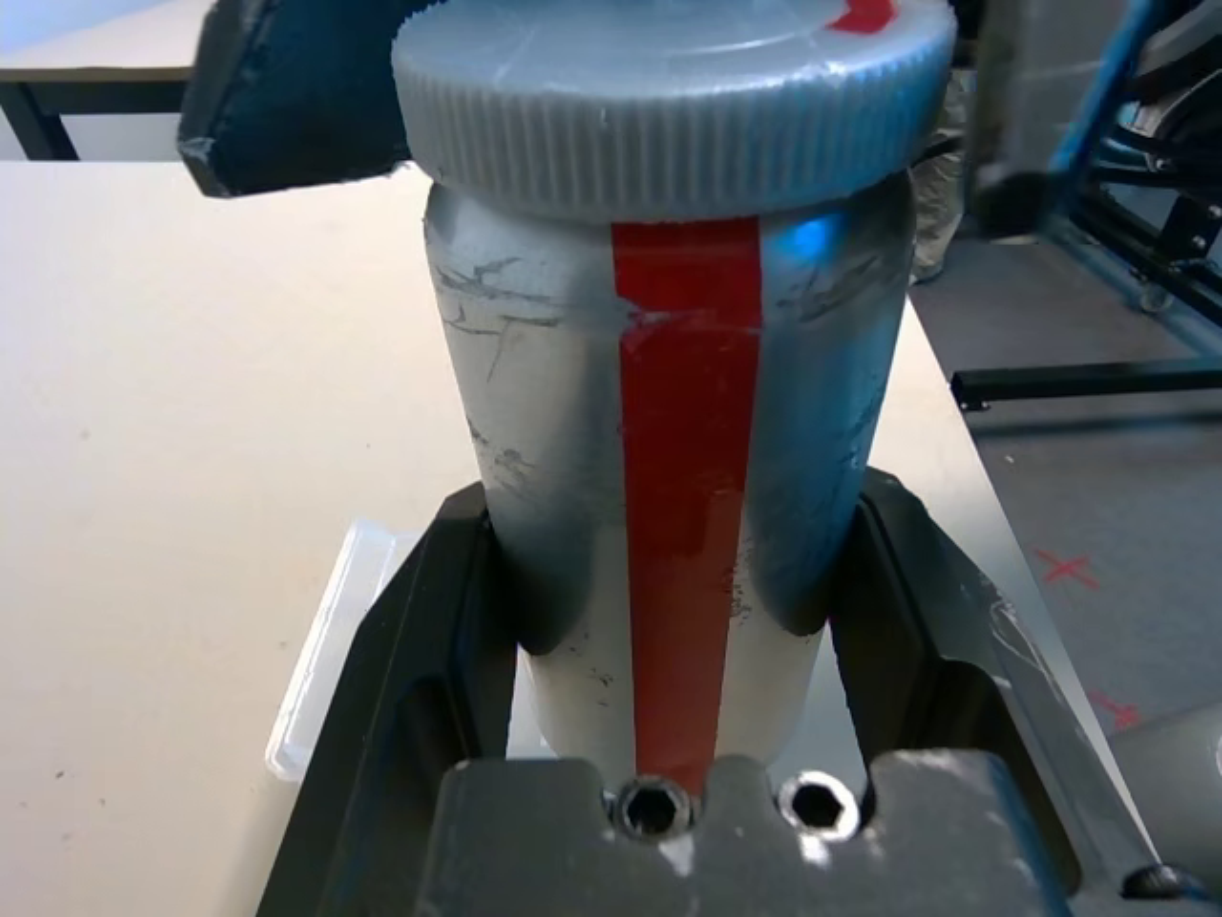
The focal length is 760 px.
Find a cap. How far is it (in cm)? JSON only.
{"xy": [676, 115], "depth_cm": 6.1}
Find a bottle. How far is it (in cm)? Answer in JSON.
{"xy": [669, 419], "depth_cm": 8.1}
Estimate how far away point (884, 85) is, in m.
0.064
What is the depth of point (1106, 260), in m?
1.975
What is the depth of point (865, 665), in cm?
10.5
